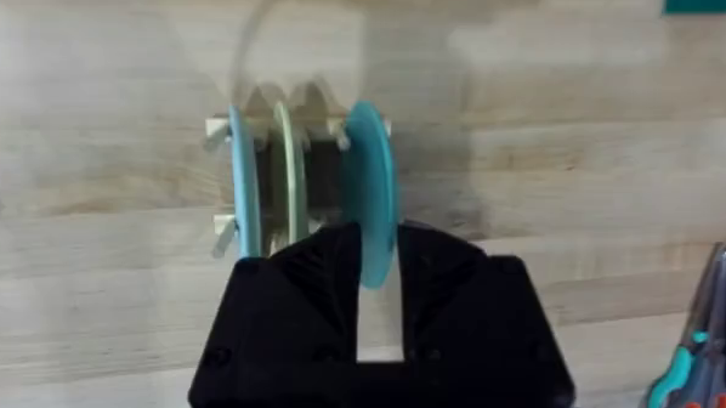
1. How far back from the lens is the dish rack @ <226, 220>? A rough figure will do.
0.32 m
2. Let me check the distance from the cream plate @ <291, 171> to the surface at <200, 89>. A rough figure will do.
0.12 m
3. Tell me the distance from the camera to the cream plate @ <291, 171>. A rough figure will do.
0.23 m
